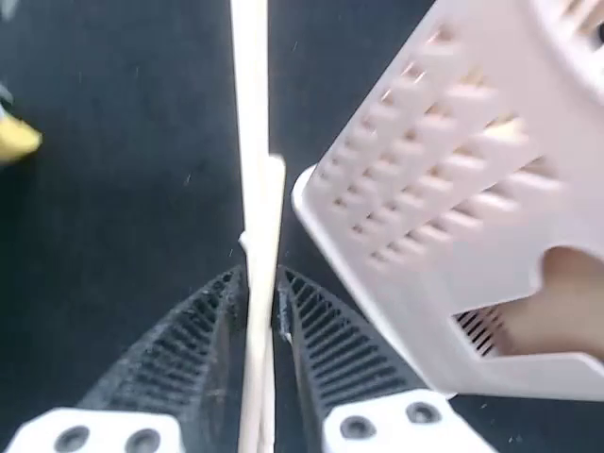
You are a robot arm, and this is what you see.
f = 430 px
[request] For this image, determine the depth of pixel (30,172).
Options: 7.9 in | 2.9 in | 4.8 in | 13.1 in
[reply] 7.9 in
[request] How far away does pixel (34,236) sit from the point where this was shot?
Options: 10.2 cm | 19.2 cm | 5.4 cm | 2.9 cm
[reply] 19.2 cm
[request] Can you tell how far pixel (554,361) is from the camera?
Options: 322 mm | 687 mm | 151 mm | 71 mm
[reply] 151 mm
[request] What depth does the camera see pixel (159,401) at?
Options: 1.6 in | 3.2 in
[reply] 3.2 in
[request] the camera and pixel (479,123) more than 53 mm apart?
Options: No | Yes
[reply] Yes
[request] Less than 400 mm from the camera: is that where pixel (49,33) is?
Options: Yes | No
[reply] Yes
